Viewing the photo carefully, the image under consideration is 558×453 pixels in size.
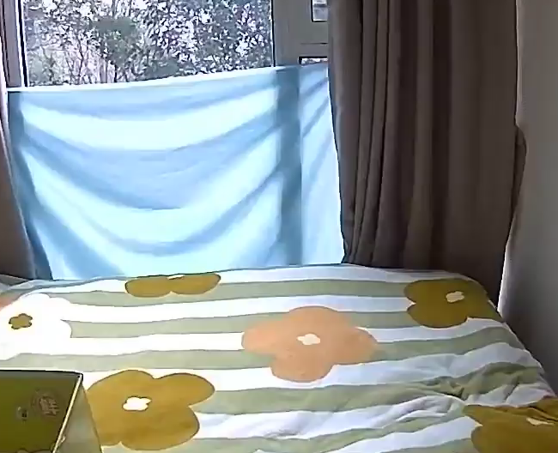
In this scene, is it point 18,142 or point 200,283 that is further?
point 18,142

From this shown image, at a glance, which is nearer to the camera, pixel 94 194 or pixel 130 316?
pixel 130 316

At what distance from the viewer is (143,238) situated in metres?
1.702

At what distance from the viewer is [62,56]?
1.629m

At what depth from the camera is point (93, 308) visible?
1.286 meters

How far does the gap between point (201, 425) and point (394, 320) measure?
0.533 metres

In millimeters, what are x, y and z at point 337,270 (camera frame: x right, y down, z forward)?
(161, 120, 1440)

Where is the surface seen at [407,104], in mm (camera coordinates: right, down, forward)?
(377, -375, 1521)

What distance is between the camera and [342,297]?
1.298m

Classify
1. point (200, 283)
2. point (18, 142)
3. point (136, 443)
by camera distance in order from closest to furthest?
point (136, 443) → point (200, 283) → point (18, 142)

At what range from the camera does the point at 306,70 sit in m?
1.609

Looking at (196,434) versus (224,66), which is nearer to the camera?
(196,434)

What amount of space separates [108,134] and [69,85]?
238mm

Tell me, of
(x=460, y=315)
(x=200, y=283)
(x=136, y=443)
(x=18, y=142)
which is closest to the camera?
(x=136, y=443)

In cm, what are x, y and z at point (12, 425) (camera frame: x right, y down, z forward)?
(-31.1, 21.7, 52.1)

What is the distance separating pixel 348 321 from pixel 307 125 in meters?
0.704

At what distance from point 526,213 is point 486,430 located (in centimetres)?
88.5

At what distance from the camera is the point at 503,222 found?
1.556 metres

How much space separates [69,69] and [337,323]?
1226mm

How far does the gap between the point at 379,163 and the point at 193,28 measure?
73.4 centimetres

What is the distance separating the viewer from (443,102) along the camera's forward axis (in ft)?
4.971

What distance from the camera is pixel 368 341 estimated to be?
1108mm

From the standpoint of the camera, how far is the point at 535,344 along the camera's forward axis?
1.368 m
